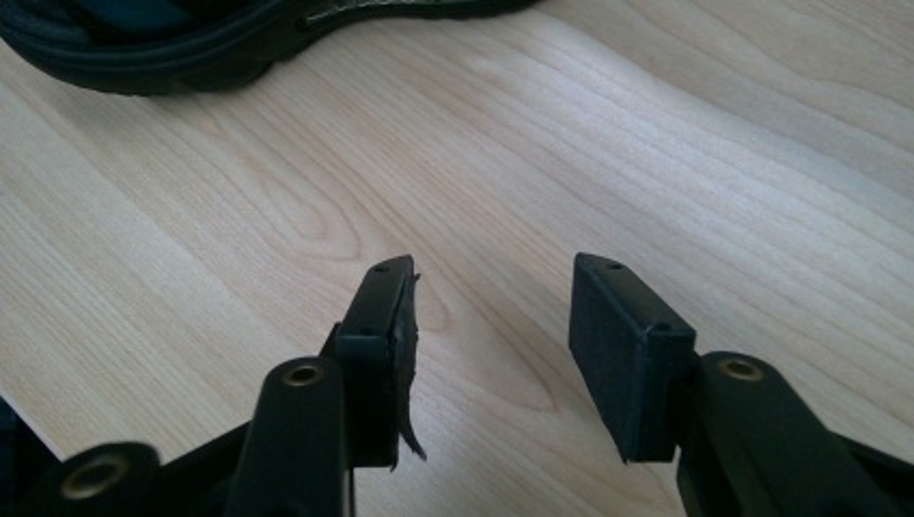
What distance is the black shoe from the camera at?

0.14 meters.

